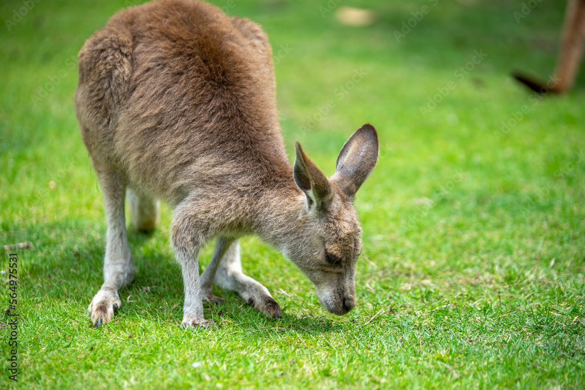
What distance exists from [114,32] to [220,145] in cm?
112

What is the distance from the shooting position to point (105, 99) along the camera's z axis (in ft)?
11.6

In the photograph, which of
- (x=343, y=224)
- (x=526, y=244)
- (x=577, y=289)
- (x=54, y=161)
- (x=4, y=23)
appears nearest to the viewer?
(x=343, y=224)

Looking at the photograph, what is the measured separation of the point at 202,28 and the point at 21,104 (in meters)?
4.71

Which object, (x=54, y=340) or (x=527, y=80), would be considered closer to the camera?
(x=54, y=340)

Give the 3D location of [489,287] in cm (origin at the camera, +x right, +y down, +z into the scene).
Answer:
(147, 69, 387)

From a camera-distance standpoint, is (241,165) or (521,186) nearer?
(241,165)

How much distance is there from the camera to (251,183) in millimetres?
3326

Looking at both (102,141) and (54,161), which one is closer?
(102,141)

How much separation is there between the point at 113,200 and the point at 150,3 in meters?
1.48

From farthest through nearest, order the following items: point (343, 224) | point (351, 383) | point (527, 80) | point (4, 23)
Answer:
1. point (4, 23)
2. point (527, 80)
3. point (343, 224)
4. point (351, 383)

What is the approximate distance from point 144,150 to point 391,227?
2616mm

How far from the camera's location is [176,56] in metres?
3.51

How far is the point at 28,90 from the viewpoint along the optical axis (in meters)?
7.73

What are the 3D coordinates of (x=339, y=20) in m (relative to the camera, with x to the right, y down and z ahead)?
(1.20, -4.43, 13.23)

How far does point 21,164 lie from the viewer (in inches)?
218

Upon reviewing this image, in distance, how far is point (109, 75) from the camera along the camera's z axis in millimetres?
3492

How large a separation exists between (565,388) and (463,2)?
14.2 meters

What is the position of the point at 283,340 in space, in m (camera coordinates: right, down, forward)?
(-0.05, 0.86, 3.08)

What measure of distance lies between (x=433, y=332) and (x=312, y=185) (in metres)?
1.18

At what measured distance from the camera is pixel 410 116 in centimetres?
855

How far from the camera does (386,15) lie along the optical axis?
13586mm

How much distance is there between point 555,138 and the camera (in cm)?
714
